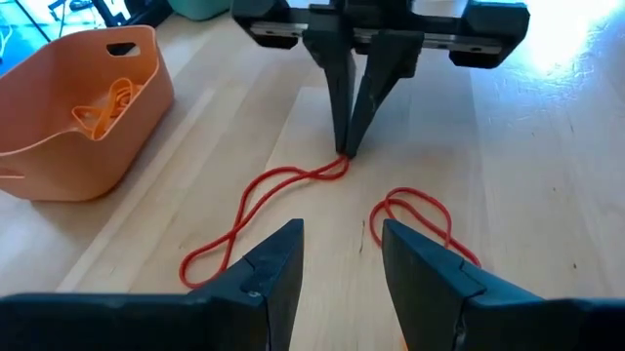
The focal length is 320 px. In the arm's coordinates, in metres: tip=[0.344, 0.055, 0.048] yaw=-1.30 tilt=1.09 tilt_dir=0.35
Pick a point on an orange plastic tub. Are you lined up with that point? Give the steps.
Orange plastic tub: at (62, 166)
Where the gripper would land if lowered straight down: (354, 299)
Offset right in the image ≈ -0.166 m
Offset up in the image ≈ 0.071 m
Image right, in the arm's axes = (cos(yaw), sin(yaw)) = (cos(-1.30), sin(-1.30)) = (0.267, -0.964)
Image up, in the arm's axes = (-sin(yaw), cos(yaw)) = (0.964, 0.267)
Move = offset right × image right + offset up × image up = -0.166 × (0.267, -0.964) + 0.071 × (0.964, 0.267) = (0.024, 0.179) m
Goal = tip + move = (0.344, 0.055) + (0.024, 0.179) = (0.368, 0.234) m
Length of the move = √(0.024² + 0.179²) = 0.181 m
Lined up (within 0.02 m)? 0.181 ≥ 0.02, so no
